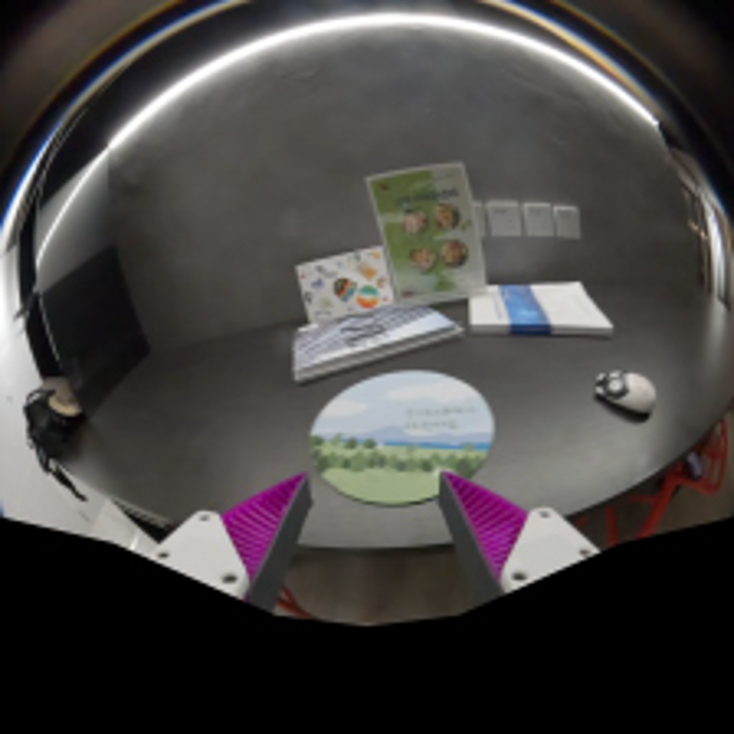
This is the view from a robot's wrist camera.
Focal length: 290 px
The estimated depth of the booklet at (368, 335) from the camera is 54.5 centimeters.
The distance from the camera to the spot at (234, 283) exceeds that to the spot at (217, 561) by 65.5 centimeters.
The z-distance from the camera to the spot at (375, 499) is 25.1 centimeters.
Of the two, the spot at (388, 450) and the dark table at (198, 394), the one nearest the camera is the spot at (388, 450).
